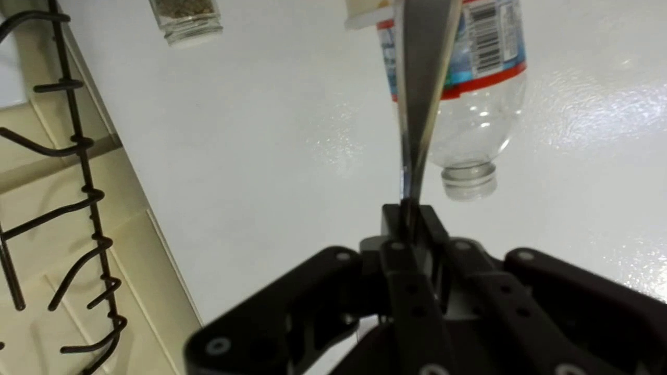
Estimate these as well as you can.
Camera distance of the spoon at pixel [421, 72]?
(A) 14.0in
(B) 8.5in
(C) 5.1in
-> C
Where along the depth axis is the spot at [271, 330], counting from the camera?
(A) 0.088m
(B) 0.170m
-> A
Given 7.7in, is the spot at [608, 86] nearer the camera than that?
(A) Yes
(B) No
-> B
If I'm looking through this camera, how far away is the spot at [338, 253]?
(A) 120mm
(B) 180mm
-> A
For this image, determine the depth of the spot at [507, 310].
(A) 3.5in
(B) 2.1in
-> A
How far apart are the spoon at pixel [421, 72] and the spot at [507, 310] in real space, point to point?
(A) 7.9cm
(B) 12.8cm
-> A
